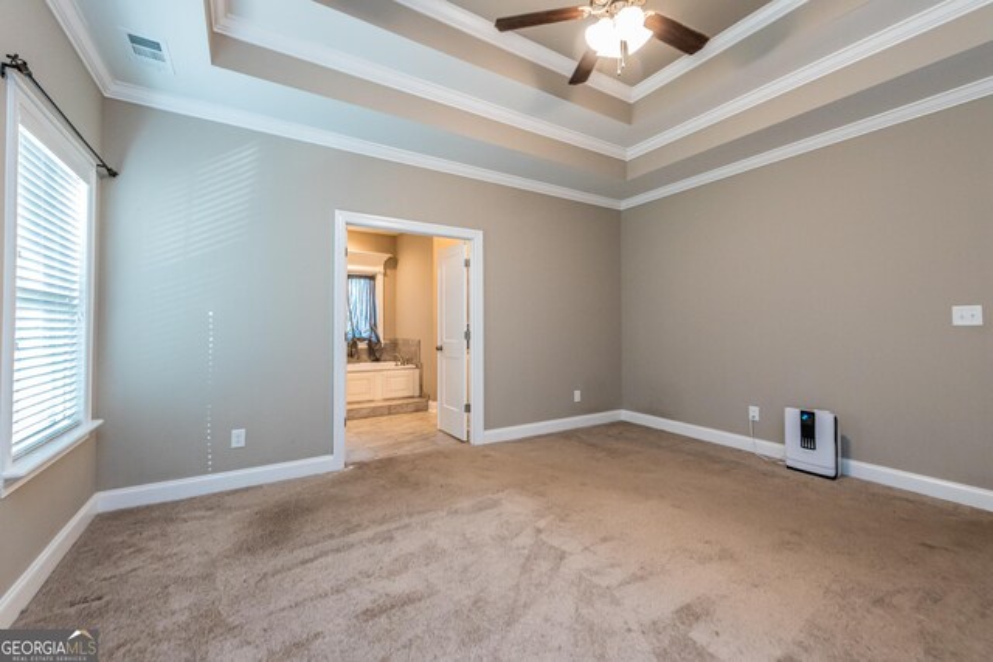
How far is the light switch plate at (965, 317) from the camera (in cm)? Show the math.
Edge pixels: (951, 315), (983, 315)
True size ~ 20.7 cm
Size in the image = 983 - 951 = 32 px
Focal length ~ 420 px
Depth = focal length * true size / size in the image = 420 * 20.7 / 32 = 271.7 cm
